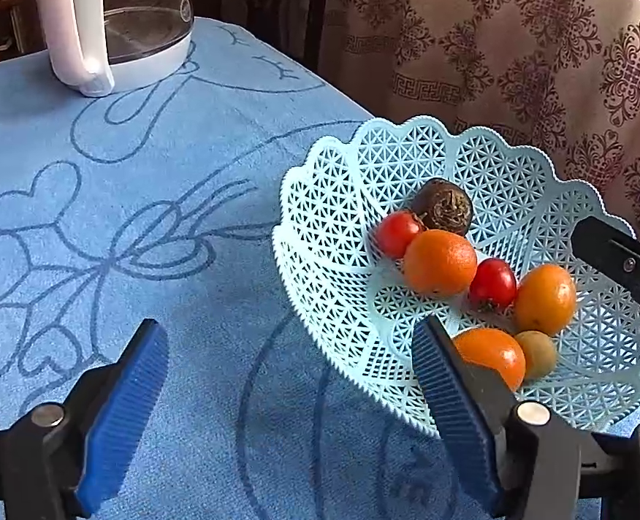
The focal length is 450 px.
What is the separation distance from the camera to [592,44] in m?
0.489

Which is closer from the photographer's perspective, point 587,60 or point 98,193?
point 98,193

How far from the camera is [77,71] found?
29.8 centimetres

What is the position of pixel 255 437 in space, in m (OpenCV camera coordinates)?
(-0.027, 0.079, 0.187)

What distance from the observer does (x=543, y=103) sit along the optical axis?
616 mm

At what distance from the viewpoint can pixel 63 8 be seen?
0.818 ft

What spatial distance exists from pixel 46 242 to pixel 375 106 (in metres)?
0.996

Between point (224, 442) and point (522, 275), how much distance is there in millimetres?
200

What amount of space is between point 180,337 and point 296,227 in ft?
0.264

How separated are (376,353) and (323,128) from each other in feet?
0.635

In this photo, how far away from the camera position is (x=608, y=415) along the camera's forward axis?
6.01 inches

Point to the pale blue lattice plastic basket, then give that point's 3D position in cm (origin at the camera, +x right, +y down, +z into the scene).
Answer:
[332,193], at (0.7, -3.7, 25.0)

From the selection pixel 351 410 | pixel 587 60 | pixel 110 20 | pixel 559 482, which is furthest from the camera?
pixel 587 60

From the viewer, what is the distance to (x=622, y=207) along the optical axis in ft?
1.980

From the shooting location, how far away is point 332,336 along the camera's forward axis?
183mm

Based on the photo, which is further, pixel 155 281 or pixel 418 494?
pixel 155 281

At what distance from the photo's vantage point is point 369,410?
201 millimetres

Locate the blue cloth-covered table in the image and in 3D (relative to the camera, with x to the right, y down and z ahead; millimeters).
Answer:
(16, 136), at (-255, -98, 304)

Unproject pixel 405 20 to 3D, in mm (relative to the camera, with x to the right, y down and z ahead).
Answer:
(182, -484, 817)
